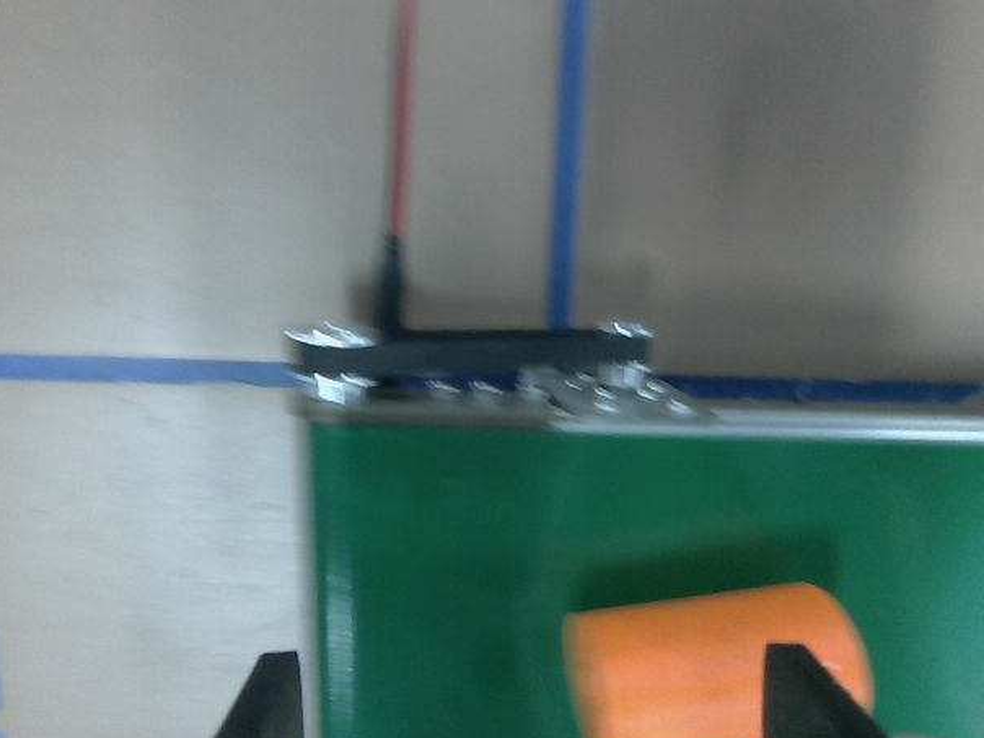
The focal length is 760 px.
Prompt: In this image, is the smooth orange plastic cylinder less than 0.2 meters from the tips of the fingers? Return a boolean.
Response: true

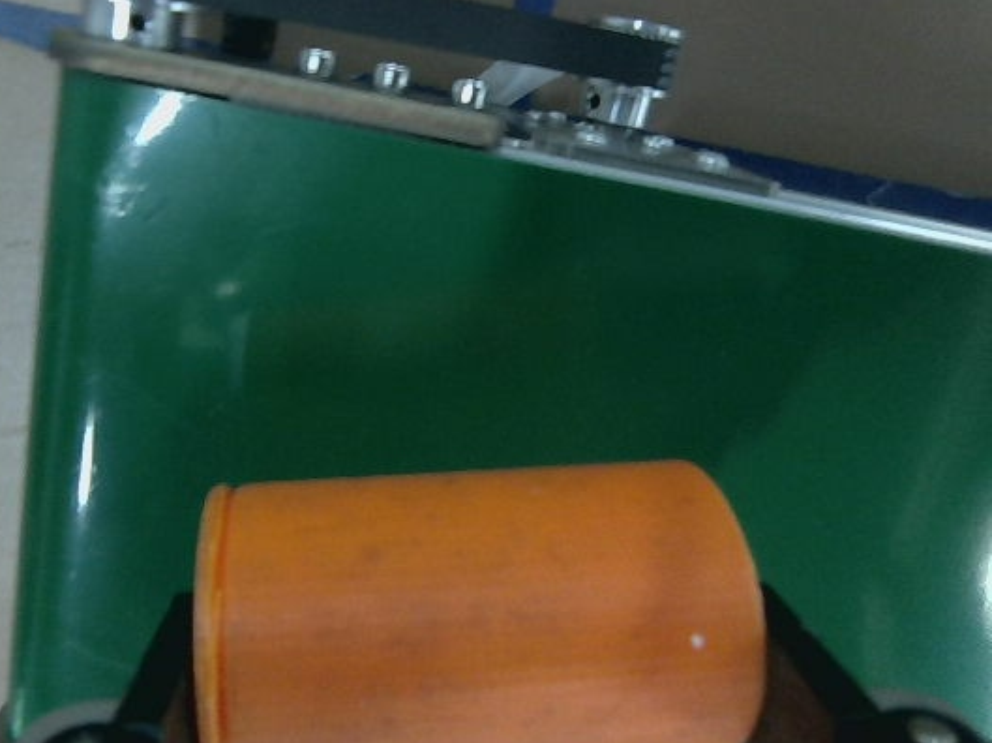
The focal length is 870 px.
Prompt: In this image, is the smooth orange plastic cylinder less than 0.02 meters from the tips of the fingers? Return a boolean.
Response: false

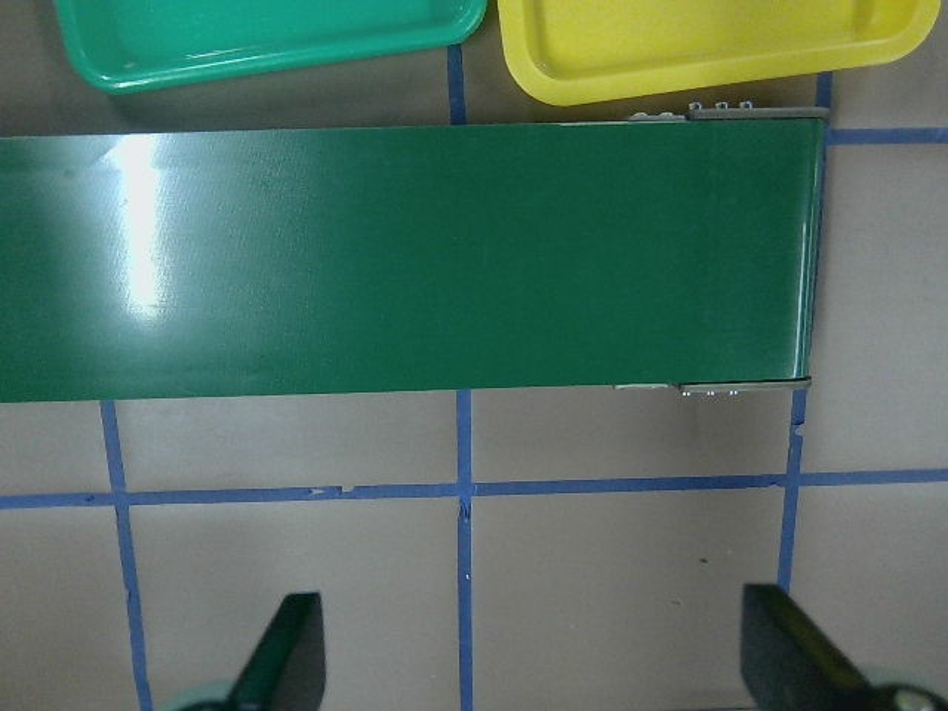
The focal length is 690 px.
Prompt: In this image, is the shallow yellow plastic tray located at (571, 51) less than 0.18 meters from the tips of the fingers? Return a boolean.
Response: false

